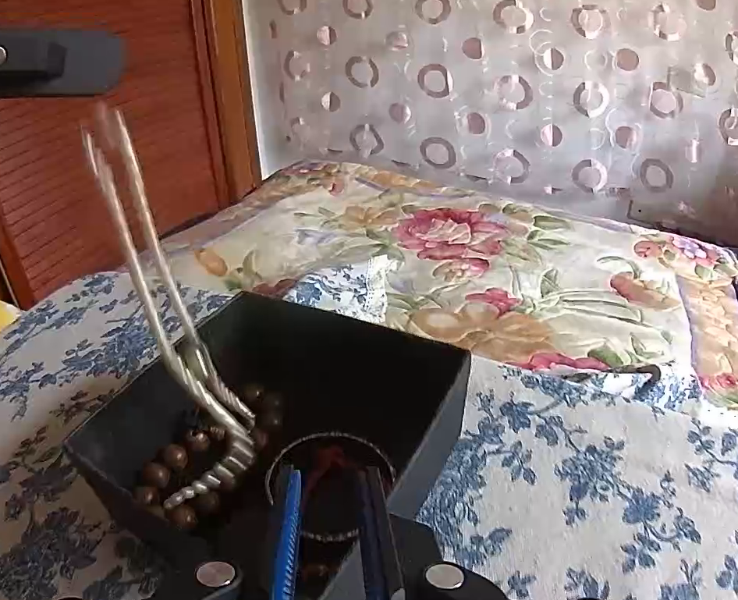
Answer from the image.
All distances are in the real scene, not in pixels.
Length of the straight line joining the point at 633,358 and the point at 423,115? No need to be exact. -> 154 centimetres
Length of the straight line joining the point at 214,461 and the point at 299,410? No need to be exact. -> 5 centimetres
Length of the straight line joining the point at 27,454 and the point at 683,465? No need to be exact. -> 37 centimetres
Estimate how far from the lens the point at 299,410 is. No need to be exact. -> 24 centimetres
